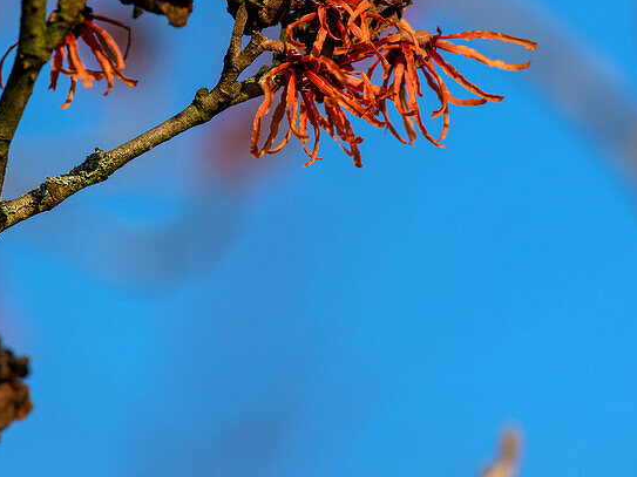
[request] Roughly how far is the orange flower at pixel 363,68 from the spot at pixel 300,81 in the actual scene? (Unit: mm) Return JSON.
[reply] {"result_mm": 12}
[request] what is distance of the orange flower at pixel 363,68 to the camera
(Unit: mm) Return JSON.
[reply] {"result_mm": 230}
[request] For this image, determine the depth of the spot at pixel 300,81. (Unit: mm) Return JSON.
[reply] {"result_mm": 221}
